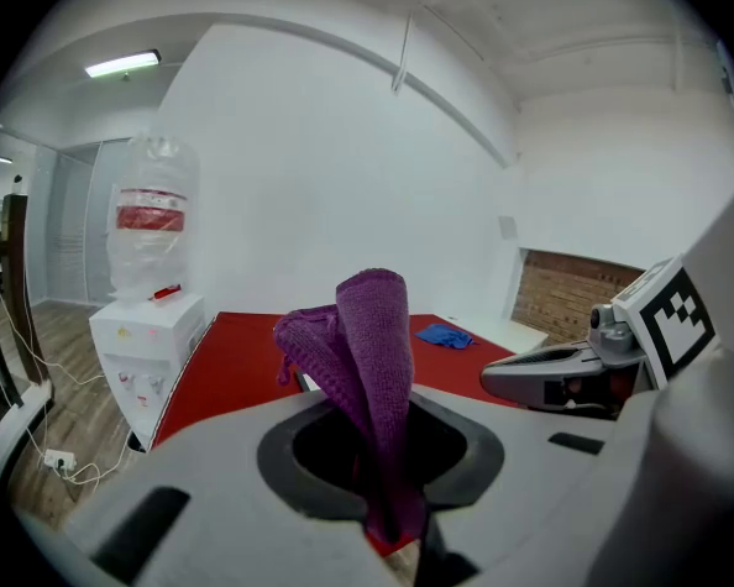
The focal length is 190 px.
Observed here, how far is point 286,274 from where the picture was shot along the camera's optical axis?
0.747 metres

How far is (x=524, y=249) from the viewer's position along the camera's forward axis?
56.77 inches

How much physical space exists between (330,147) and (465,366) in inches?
41.08

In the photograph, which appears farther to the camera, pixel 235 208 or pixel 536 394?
pixel 235 208

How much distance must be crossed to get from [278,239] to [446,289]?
106.7 cm

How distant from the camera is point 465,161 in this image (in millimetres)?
1036

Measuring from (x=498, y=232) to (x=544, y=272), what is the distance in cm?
59.8

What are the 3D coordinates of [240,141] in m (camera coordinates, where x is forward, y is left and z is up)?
(0.522, 0.493, 0.581)

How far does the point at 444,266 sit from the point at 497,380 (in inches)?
44.23

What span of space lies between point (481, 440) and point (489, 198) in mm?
1741

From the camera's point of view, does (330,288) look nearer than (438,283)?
Yes

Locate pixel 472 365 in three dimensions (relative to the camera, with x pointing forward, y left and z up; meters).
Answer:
(0.625, -0.401, -0.276)

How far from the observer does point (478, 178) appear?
3.717ft

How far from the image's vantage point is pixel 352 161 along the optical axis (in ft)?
2.423

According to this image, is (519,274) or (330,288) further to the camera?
(519,274)

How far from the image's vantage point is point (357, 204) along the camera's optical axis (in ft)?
2.645

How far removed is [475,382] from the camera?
1.687 feet

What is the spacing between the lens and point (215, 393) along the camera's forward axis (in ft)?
1.000

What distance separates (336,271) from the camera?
844 millimetres

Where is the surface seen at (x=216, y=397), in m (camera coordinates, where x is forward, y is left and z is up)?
(0.297, 0.309, -0.212)

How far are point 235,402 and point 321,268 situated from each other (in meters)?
0.608

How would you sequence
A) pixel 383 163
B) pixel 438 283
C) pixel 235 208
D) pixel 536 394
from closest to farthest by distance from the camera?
1. pixel 536 394
2. pixel 235 208
3. pixel 383 163
4. pixel 438 283

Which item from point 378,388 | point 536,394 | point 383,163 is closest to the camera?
point 378,388
